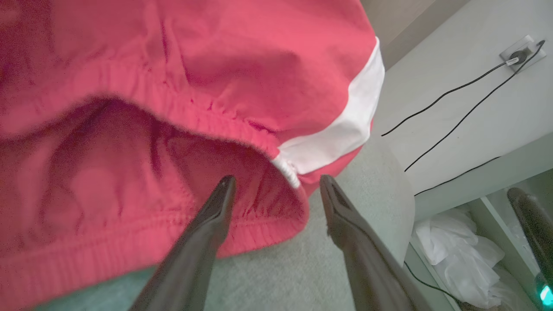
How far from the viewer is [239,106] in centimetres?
10.6

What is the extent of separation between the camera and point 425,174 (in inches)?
33.66

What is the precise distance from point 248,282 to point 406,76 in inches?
38.32

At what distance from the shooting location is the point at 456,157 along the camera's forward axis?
0.786 meters

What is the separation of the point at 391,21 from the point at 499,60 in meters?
0.392

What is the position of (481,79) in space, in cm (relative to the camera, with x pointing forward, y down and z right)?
(69.3, -29.5, 70.6)

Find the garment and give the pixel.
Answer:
(215,65)

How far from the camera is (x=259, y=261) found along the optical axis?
0.425ft

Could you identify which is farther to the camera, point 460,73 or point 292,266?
point 460,73

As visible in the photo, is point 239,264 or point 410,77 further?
point 410,77

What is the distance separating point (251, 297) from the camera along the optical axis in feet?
0.378

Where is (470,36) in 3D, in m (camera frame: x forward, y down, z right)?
(0.685, -0.439, 0.664)

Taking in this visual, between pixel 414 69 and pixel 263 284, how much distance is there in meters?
0.972

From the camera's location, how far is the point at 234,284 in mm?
111

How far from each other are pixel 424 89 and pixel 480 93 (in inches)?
6.83

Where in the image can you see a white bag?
[458,255]

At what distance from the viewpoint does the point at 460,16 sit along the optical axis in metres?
0.684

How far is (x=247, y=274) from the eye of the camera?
12.0 centimetres

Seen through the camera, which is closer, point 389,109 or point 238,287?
point 238,287
